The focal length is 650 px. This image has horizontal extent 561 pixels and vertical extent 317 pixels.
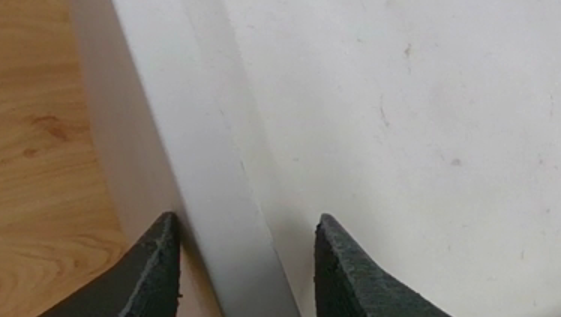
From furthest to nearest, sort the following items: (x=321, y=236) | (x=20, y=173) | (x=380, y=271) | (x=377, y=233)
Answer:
1. (x=20, y=173)
2. (x=377, y=233)
3. (x=321, y=236)
4. (x=380, y=271)

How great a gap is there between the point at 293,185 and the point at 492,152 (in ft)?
0.188

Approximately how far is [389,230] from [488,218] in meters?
0.028

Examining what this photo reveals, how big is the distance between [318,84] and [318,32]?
1.6 cm

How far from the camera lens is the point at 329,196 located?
0.170m

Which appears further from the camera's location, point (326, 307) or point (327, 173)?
point (327, 173)

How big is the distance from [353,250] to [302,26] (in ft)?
0.275

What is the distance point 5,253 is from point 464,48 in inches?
11.30

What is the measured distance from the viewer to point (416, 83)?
0.183 m

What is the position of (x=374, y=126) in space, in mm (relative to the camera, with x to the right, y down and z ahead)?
(25, -9, 178)

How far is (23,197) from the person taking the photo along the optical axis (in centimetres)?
37.6

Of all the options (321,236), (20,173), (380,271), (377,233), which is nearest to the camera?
(380,271)

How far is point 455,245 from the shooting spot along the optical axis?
0.560 feet

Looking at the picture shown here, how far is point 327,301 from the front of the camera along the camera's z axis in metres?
0.115

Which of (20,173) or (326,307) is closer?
(326,307)

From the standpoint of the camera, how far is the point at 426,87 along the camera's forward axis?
0.601 feet

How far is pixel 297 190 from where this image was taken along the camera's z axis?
6.65 inches

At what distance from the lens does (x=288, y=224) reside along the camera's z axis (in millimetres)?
165

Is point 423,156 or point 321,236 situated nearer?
point 321,236

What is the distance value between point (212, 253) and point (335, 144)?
2.38 inches

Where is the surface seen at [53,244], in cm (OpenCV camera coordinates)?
(-13.2, 5.0, 37.1)

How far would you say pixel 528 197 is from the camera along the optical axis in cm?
17.9

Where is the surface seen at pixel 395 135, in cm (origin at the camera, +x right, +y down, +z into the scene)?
(3.1, -0.6, 17.8)
